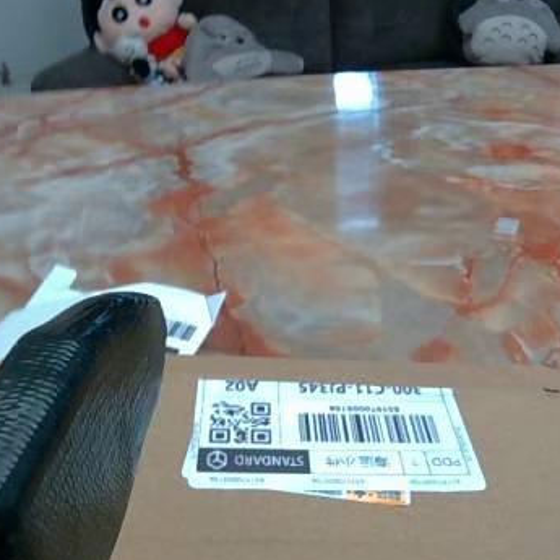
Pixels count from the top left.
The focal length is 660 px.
The overall length of the white shipping label at x=335, y=434 works out to 0.096 metres.
As far as I can tell, the white shipping label at x=335, y=434 is 0.224 metres from the camera.
